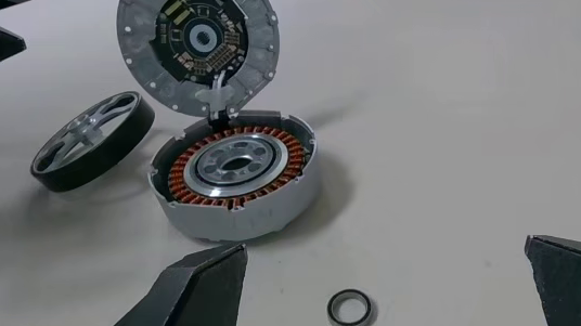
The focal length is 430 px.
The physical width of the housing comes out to 3.6in.
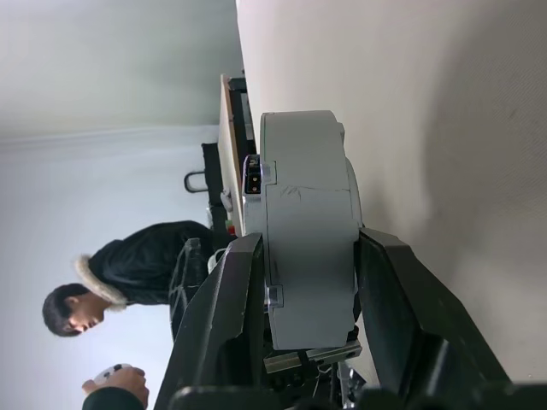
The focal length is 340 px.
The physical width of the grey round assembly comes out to 1.3in.
